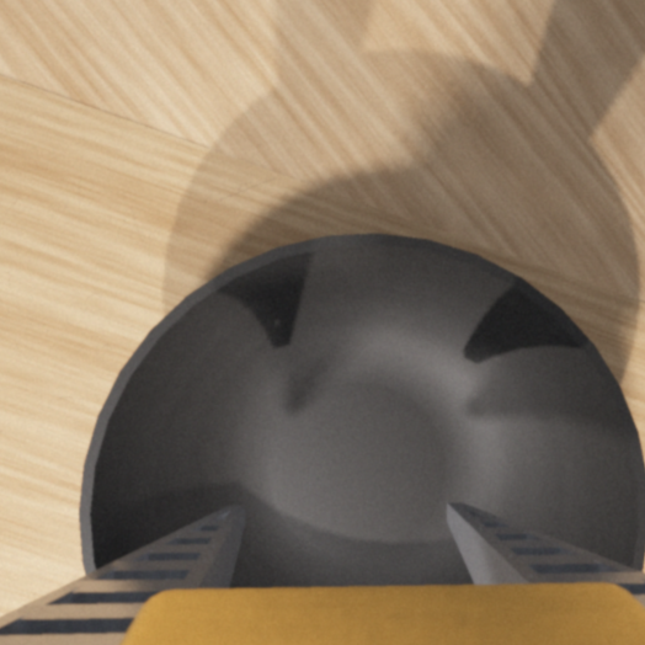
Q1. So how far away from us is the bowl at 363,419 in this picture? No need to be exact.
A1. 0.16 metres.

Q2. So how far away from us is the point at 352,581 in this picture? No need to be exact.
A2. 0.16 metres.

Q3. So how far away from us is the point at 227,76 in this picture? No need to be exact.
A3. 0.15 metres.

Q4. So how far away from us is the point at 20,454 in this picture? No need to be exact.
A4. 0.16 metres.

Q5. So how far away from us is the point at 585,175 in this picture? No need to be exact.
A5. 0.16 metres.

